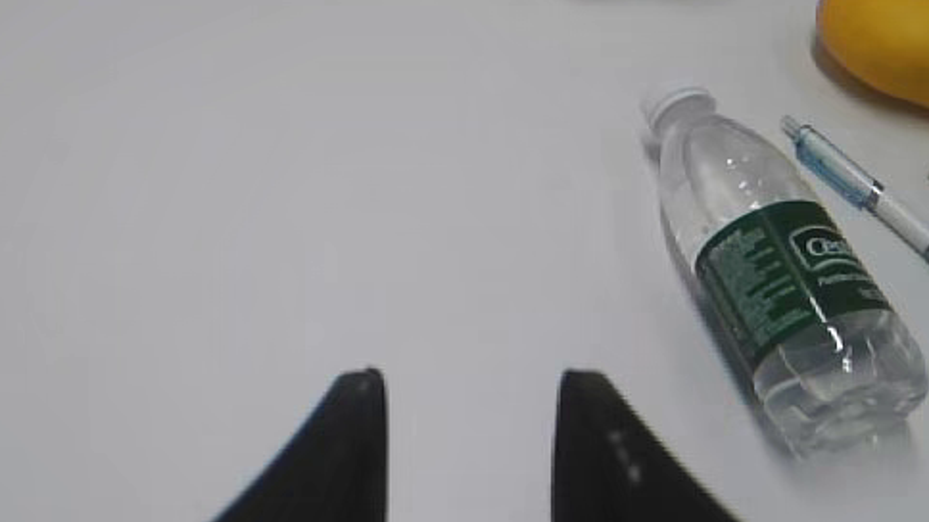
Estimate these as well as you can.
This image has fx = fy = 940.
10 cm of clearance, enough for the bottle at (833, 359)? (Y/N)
Y.
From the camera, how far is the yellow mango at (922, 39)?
45.4 cm.
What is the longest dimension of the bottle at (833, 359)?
16.5 cm.
